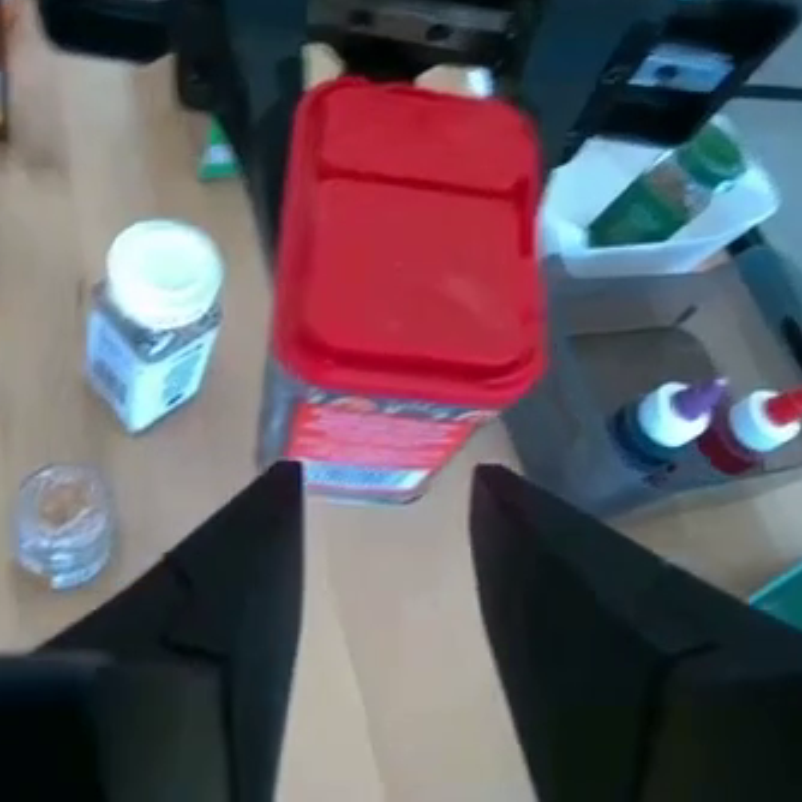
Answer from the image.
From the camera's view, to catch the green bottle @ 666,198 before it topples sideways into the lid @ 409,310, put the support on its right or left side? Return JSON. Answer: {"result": "left"}
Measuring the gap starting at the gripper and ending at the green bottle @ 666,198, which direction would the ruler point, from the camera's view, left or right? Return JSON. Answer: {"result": "right"}
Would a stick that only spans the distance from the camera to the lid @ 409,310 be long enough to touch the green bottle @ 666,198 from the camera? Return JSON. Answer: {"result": "no"}
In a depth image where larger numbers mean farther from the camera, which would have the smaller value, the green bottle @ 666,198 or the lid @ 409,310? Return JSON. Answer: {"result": "the lid"}
